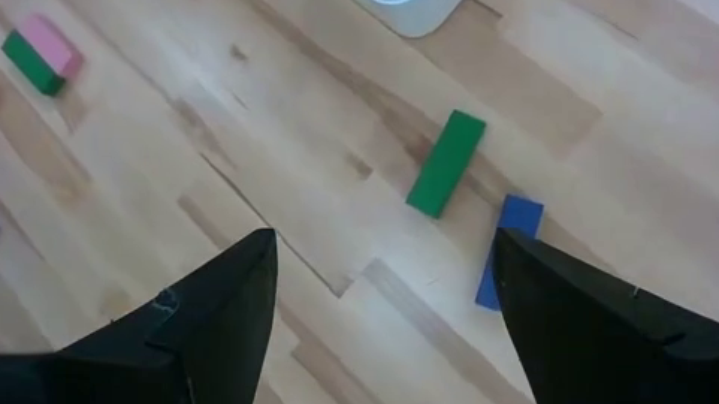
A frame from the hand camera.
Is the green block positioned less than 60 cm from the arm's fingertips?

yes

